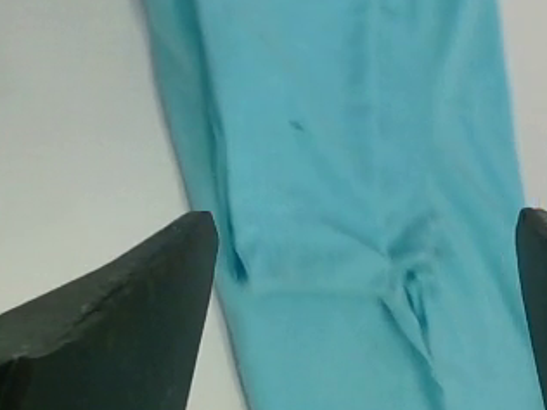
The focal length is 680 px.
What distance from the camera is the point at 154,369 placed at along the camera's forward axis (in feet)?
0.380

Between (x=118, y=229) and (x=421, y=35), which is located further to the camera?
(x=421, y=35)

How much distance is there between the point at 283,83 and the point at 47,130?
9.6cm

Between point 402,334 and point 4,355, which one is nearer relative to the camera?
point 4,355

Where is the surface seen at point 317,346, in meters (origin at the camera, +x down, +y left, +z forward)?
(0.064, -0.021, 0.317)

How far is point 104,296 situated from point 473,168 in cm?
28.9

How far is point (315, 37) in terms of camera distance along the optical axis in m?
0.296

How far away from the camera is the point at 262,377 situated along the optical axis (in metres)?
0.304

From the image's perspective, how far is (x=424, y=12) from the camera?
32.8 cm

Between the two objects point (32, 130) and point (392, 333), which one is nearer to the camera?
point (32, 130)

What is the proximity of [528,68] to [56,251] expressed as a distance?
280 mm

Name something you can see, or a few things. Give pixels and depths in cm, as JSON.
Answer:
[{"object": "strip", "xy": [331, 73], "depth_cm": 30.2}]

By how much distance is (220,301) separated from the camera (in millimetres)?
309

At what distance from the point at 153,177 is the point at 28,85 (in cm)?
5.5

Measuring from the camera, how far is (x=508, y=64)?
37.0 cm

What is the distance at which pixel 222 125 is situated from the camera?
0.877ft

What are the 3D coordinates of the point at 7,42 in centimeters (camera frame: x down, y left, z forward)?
(-5.5, 8.8, 23.6)

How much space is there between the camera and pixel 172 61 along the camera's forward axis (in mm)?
265
